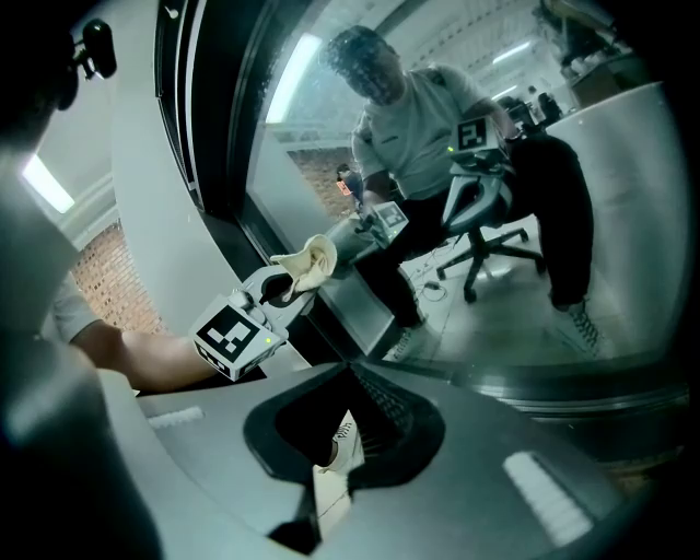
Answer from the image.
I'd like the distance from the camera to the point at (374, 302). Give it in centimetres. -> It's about 78.9 cm away.
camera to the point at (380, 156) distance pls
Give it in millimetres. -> Somewhere near 538 mm.
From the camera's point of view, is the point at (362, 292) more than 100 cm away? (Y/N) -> N
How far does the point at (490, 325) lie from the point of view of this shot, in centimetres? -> It's roughly 52.1 cm from the lens.
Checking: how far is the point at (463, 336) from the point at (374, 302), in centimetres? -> Roughly 41.8 cm in a straight line.
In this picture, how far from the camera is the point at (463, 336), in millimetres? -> 576 mm or so.
